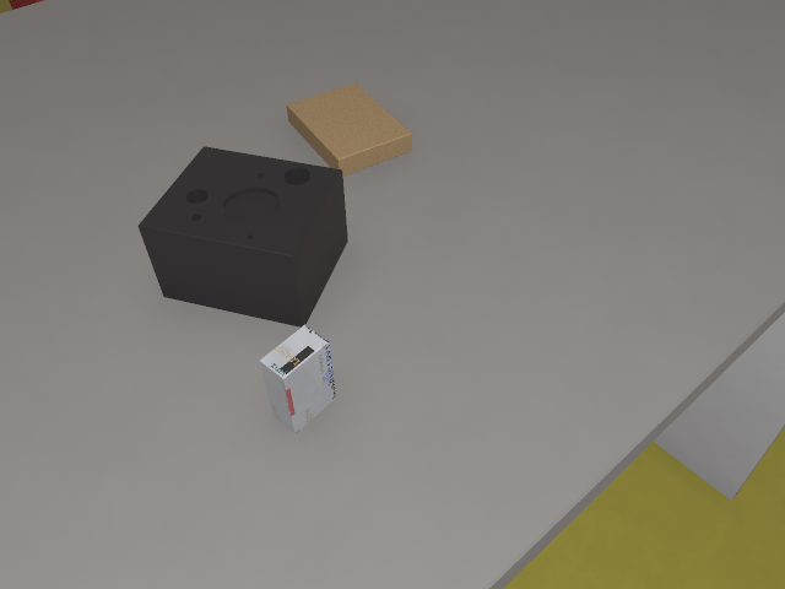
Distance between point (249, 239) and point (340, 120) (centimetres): 23.5 cm
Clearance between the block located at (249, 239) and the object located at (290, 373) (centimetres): 4.9 cm
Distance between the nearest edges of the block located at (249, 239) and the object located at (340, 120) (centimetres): 7.8 cm
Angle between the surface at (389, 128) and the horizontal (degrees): 0°
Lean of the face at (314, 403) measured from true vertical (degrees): 0°
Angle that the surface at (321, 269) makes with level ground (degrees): 90°
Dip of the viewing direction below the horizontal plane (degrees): 46°
